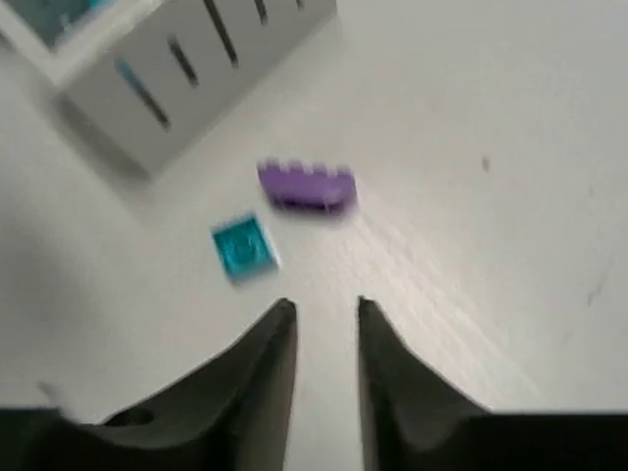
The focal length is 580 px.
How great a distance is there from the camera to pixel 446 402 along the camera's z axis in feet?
0.28

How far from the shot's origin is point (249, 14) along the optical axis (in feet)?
1.22

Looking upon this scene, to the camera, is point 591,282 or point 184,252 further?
point 184,252

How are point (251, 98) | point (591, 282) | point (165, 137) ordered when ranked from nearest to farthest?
point (591, 282) → point (165, 137) → point (251, 98)

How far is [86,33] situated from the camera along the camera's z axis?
30.7 cm

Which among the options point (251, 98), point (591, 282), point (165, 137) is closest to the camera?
point (591, 282)

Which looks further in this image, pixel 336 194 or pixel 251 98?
pixel 251 98

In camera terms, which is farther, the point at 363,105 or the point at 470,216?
the point at 363,105

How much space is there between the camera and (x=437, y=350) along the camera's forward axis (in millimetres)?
367

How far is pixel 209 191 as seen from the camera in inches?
16.41

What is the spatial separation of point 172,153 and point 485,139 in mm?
221

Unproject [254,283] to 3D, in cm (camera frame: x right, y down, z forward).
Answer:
(-4.0, 3.3, 39.4)

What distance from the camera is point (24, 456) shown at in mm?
40

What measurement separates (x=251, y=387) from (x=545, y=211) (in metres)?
0.34

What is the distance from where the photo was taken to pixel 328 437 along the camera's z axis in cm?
36.1

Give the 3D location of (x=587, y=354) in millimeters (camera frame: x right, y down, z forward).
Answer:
(174, 76, 355)

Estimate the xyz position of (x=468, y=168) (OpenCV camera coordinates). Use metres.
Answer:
(0.108, -0.047, 0.398)

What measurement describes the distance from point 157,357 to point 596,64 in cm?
37.0

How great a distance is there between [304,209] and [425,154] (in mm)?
93

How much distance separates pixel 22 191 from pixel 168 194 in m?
0.11

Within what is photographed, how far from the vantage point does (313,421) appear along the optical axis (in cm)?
36.5

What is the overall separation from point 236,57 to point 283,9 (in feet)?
0.15

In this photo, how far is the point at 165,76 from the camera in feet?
1.16
